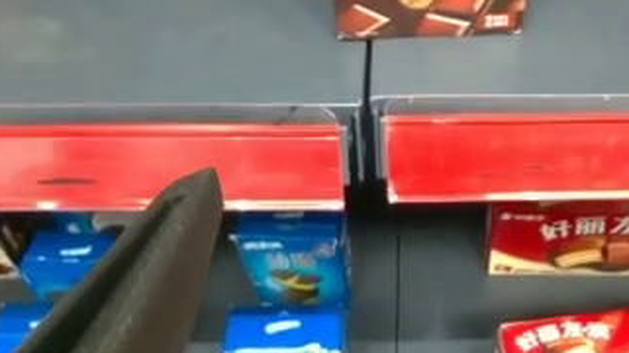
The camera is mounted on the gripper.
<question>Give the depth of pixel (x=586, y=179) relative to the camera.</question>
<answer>Close to 0.282 m.</answer>
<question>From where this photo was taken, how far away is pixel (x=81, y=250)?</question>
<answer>0.645 m from the camera.</answer>
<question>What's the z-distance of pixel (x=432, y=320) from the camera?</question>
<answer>Roughly 0.672 m from the viewpoint.</answer>
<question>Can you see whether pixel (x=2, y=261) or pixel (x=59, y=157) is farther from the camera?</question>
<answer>Pixel (x=2, y=261) is the more distant one.</answer>
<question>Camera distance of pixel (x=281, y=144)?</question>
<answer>Roughly 0.297 m from the viewpoint.</answer>
